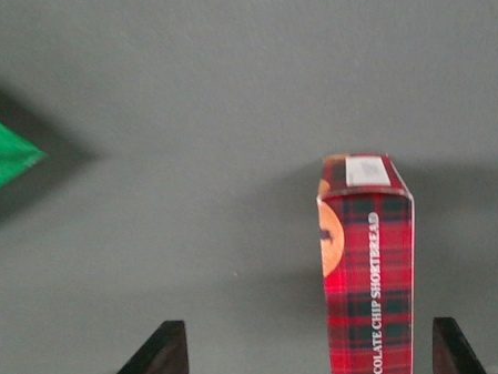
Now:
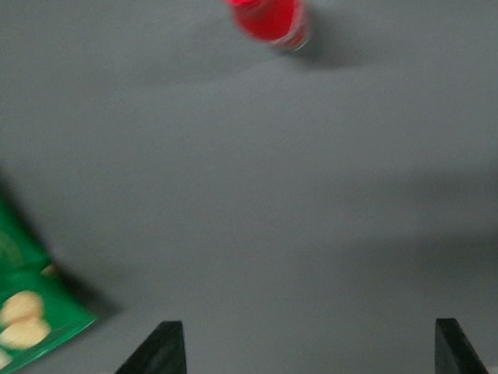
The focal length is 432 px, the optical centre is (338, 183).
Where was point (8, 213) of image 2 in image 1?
out of view
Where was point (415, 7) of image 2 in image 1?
out of view
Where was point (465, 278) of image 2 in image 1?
out of view
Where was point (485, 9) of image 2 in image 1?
out of view
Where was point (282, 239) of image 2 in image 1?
out of view
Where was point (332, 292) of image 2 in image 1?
out of view
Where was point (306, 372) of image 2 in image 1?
[462, 256]
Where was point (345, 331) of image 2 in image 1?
out of view
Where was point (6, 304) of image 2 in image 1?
out of view
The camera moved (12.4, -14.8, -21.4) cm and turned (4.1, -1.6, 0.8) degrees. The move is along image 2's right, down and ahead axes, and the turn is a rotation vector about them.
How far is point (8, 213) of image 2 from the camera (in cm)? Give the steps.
Match in image 1: out of view, so can't triangulate
Estimated depth ≈ 43.7 cm
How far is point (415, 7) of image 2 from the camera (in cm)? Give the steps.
Match in image 1: out of view, so can't triangulate
Estimated depth ≈ 40.3 cm
